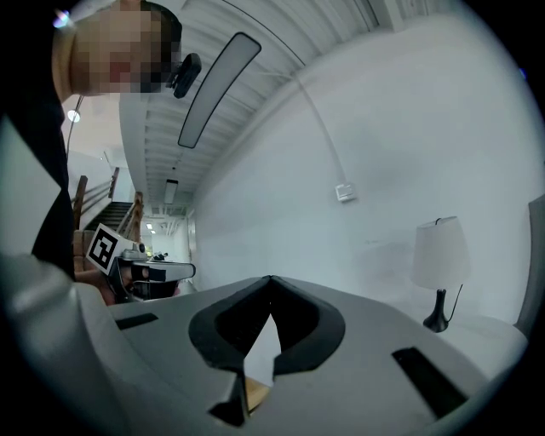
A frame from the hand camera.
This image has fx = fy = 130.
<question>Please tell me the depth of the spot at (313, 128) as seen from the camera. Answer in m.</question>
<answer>0.729</answer>
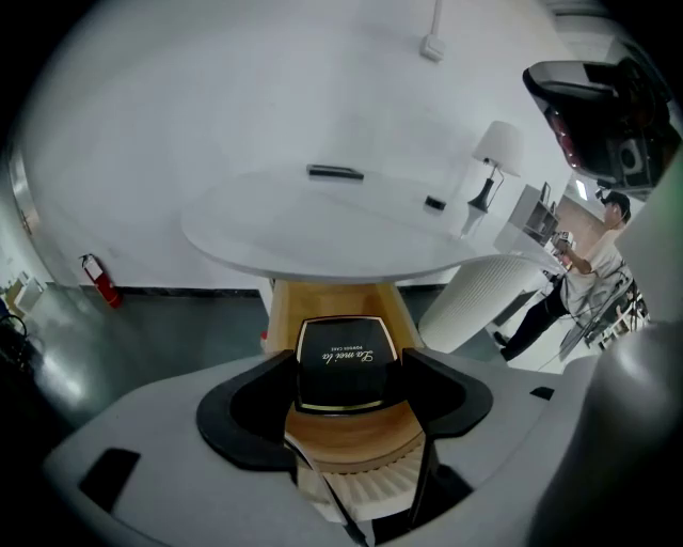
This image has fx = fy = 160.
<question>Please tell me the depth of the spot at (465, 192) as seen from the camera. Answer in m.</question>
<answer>0.698</answer>
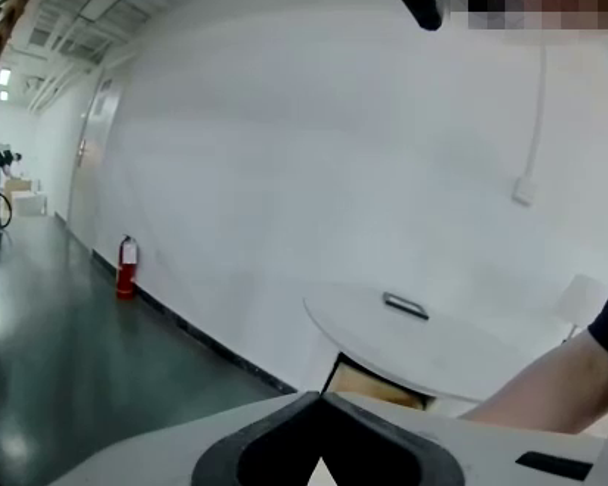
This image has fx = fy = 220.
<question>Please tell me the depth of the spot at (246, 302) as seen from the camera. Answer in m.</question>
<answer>1.108</answer>
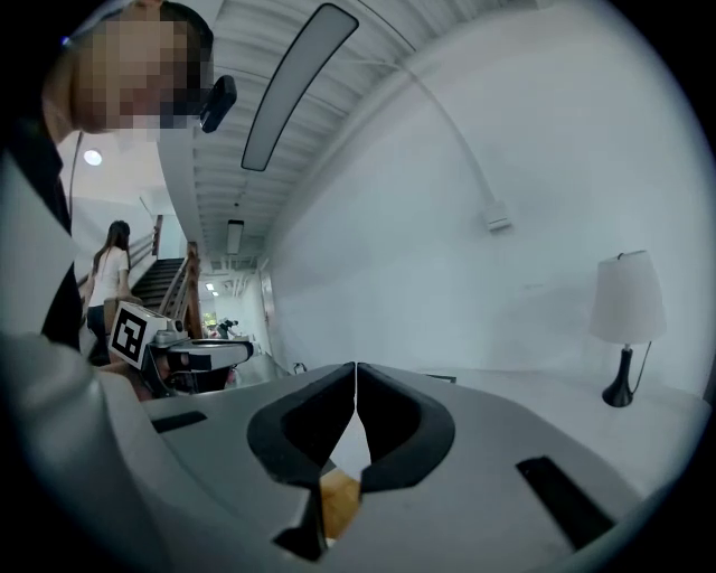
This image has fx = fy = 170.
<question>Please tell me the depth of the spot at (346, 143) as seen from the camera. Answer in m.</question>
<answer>1.067</answer>
